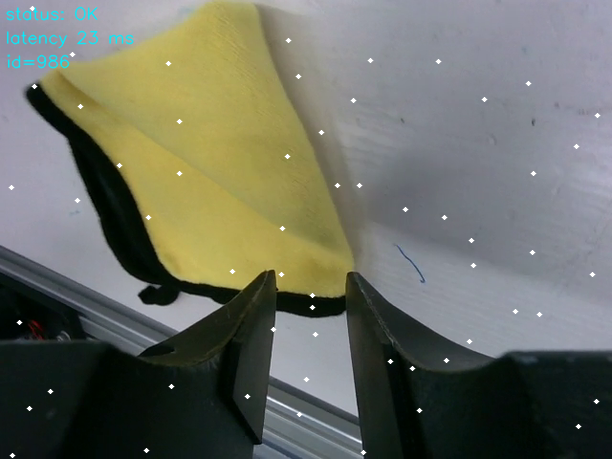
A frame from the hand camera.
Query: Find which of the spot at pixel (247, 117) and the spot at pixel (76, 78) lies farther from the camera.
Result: the spot at pixel (76, 78)
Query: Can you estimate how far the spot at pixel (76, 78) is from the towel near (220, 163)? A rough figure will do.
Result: 79 millimetres
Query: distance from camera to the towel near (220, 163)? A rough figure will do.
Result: 164 millimetres
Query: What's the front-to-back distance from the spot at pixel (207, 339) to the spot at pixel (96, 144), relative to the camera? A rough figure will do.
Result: 121 millimetres
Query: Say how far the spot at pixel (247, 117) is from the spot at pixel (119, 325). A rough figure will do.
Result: 275 millimetres
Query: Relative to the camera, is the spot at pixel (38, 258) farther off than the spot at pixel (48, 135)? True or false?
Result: true
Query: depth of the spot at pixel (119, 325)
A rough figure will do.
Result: 339 millimetres
